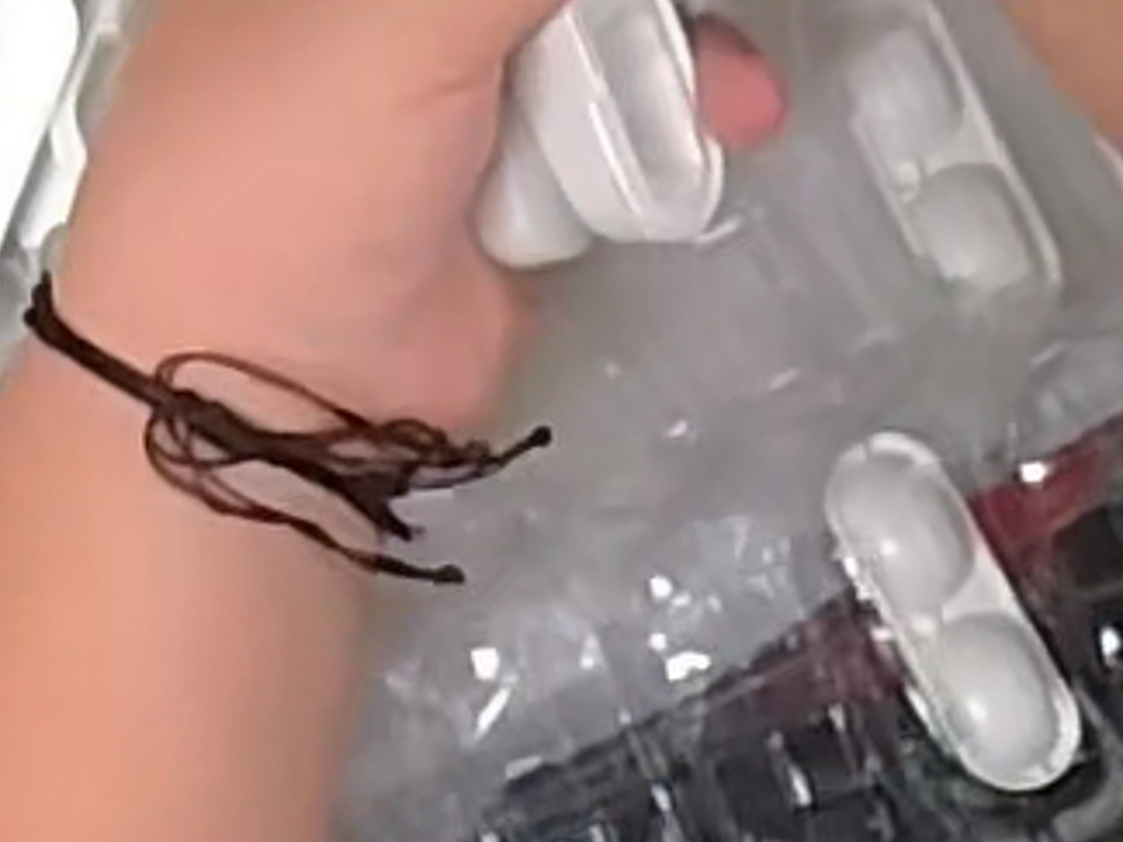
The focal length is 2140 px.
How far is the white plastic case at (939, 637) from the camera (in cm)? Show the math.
Edge pixels: (853, 448), (1043, 791)
Real size ≈ 6.5 cm
Apparent size = sqrt((1043 - 853)^2 + (791 - 448)^2) = 392 px
Depth = focal length * real size / apparent size = 2140 * 6.5 / 392 = 35.5 cm
